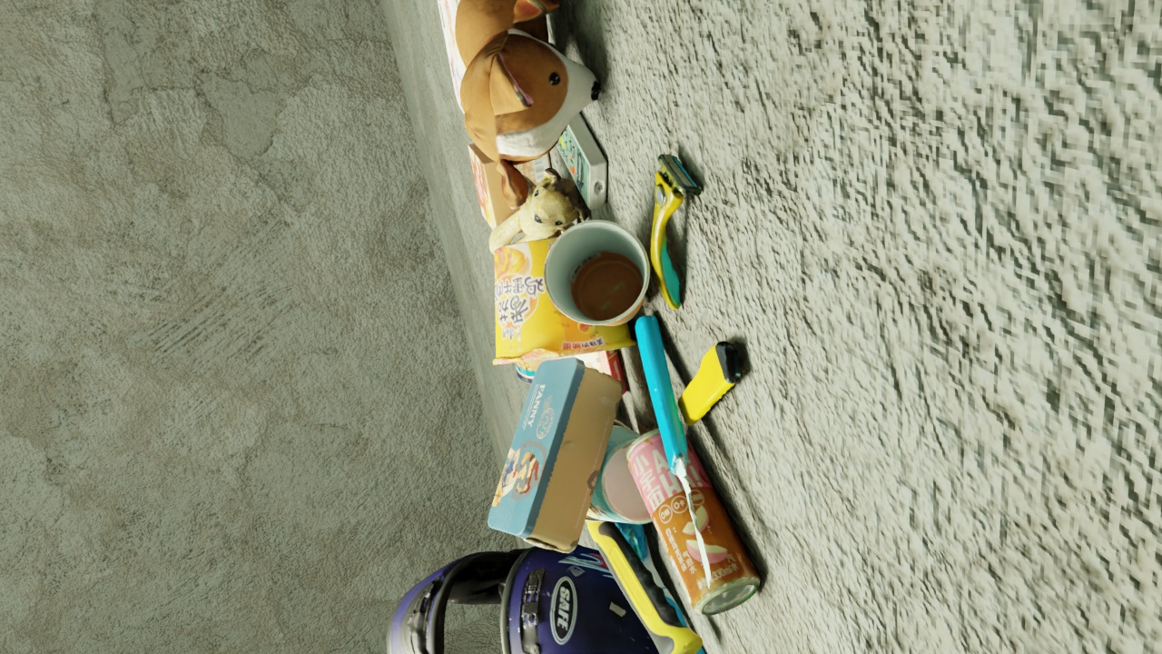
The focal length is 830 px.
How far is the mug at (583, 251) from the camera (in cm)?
67.0
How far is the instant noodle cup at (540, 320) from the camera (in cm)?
79.3
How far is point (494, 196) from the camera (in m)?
0.943
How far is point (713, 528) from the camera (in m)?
0.650
